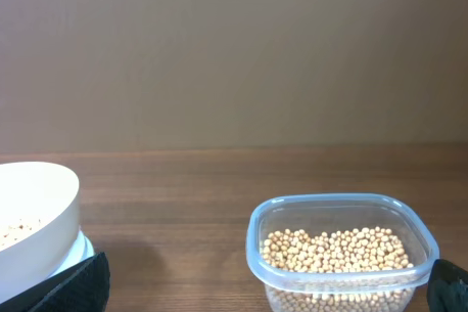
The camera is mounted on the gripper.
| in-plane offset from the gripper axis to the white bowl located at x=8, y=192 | left: 281 mm, down: 114 mm |
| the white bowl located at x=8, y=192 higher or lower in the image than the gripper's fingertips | higher |
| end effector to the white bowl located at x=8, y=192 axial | 229 mm |
